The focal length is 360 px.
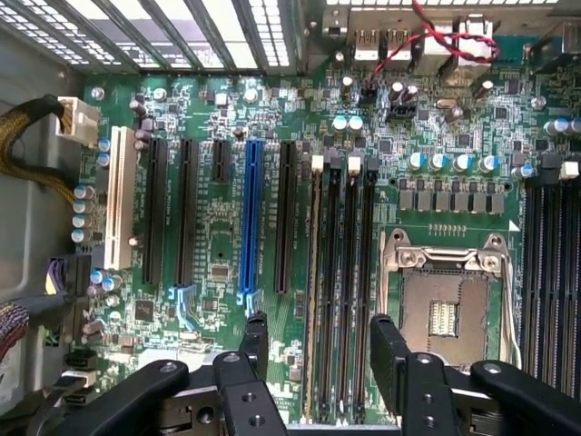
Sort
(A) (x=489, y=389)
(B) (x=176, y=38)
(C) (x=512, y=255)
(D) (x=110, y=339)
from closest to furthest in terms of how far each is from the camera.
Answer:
(A) (x=489, y=389) < (B) (x=176, y=38) < (C) (x=512, y=255) < (D) (x=110, y=339)

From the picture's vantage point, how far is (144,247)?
0.22 meters

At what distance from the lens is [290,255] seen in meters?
0.21

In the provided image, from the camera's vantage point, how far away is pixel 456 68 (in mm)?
188

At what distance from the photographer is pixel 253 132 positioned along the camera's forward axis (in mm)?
221

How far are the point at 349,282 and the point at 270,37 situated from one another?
0.14m

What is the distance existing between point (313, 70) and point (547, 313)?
0.20m

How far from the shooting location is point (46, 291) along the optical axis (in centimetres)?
21.3

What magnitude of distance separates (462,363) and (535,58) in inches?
7.15

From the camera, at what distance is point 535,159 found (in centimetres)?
20.7

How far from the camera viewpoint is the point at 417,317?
0.21 m

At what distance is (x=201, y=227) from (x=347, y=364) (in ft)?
0.40

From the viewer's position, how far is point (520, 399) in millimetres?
84

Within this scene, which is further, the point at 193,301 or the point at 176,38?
the point at 193,301

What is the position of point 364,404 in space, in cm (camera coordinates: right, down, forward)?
(4.4, 10.8, 20.9)

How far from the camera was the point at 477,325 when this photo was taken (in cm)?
20.6

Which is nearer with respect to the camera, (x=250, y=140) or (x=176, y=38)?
(x=176, y=38)

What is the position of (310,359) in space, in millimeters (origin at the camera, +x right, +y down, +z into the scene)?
(12, 82, 213)

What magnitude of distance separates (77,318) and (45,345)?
0.070 feet

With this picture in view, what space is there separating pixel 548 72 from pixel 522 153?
0.05m

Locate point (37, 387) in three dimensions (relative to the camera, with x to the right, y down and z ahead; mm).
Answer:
(-155, 102, 217)

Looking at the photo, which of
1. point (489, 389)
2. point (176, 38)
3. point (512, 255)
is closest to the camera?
point (489, 389)

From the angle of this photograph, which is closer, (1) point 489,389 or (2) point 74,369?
(1) point 489,389
